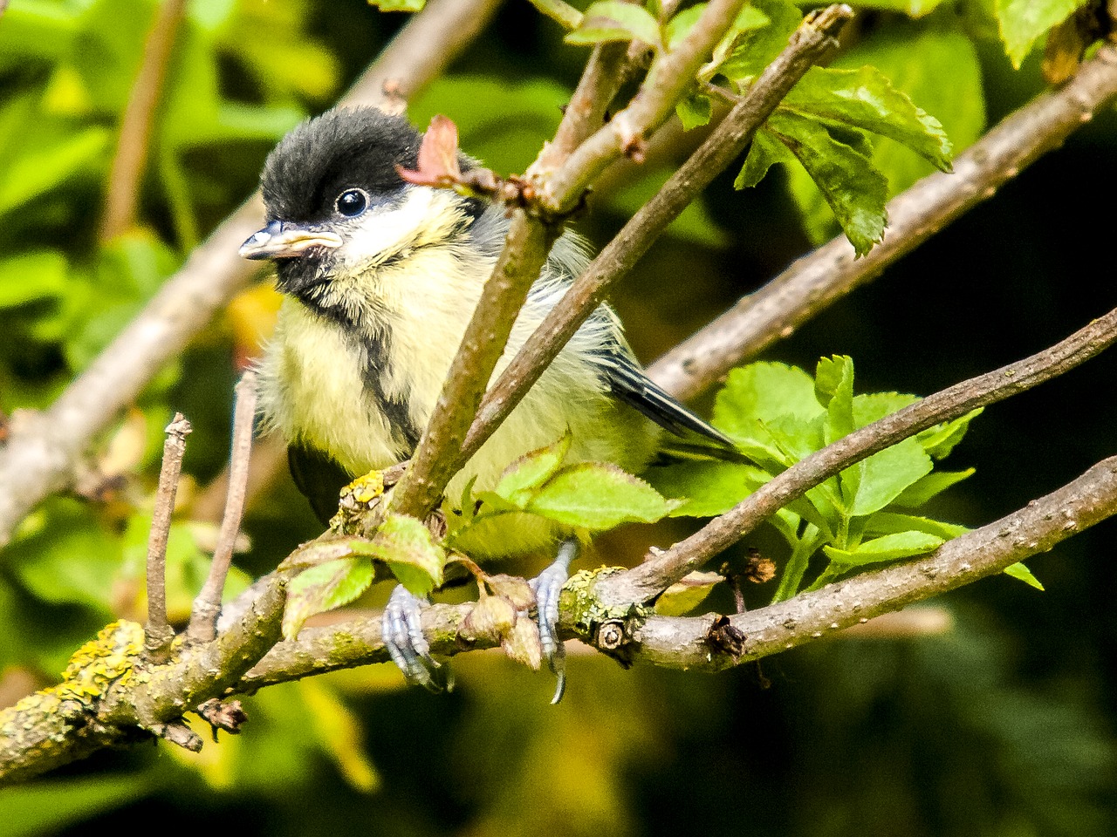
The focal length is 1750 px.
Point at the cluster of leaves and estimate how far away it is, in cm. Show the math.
Position in the image: (842, 500)
Opposite edges: (715, 423), (1037, 584)
Size in the image = √((1037 − 715)² + (584 − 423)²) = 360 px
Actual size ≈ 5.0 cm
Depth = focal length × actual size ÷ size in the image = 1750 × 5.0 ÷ 360 = 24.3 cm
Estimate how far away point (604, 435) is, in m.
0.328
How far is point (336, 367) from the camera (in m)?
0.311
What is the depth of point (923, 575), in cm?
22.4
